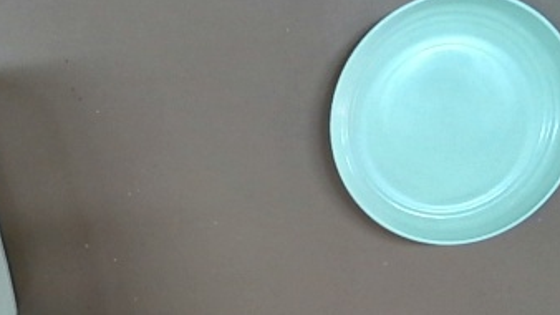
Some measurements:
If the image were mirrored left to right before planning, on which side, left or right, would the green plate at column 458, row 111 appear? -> Left.
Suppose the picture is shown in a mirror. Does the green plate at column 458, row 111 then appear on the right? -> No.
